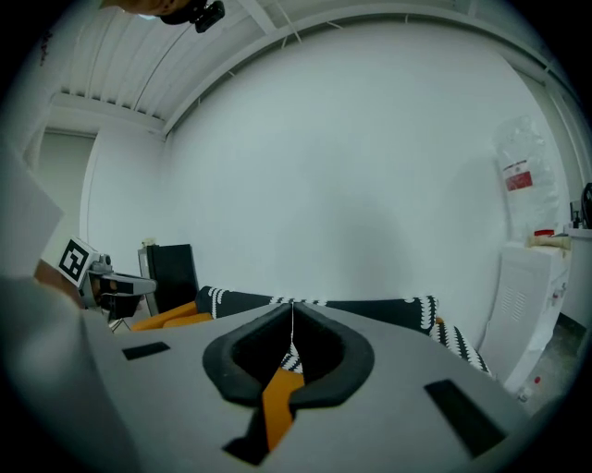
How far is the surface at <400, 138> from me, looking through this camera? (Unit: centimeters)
47.6cm

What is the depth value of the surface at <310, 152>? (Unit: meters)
0.661m

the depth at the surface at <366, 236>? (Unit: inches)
22.6in

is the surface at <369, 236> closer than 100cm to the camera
Yes

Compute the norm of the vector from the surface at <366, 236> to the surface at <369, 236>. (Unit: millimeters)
13mm

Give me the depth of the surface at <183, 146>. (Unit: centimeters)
125.0cm

